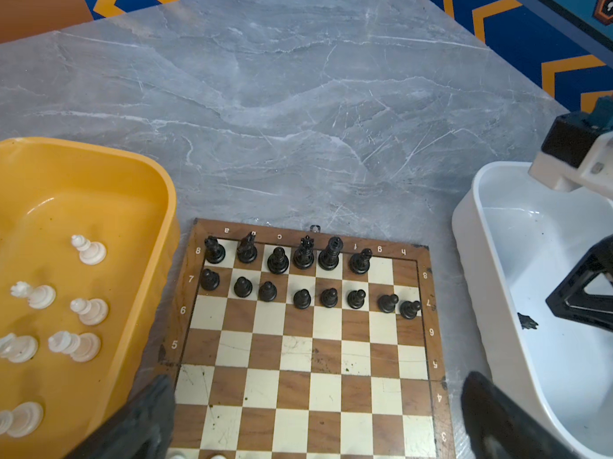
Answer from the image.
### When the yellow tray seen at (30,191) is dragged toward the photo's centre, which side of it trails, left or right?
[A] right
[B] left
[B]

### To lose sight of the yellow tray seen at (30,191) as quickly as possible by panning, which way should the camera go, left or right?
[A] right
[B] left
[A]

